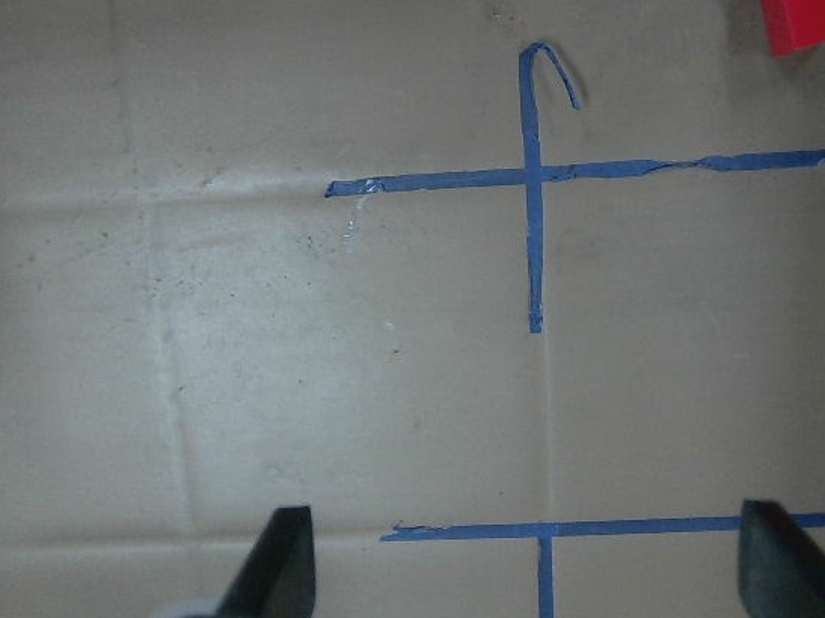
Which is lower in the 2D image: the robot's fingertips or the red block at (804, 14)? the robot's fingertips
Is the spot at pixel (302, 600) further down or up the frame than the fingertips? down
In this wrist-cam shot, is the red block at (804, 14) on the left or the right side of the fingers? right
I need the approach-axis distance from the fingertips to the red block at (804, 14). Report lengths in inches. 9.7 inches
